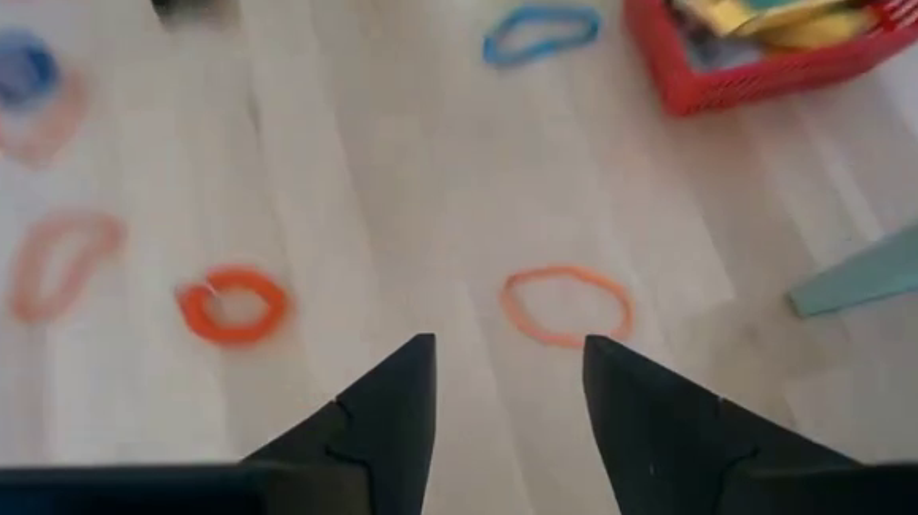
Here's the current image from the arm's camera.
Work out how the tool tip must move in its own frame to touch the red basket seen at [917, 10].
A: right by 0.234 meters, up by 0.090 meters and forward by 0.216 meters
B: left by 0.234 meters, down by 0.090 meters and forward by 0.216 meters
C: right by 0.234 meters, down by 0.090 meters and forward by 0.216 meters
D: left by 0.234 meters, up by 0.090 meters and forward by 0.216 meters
A
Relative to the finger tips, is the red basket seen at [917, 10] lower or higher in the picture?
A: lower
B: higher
B
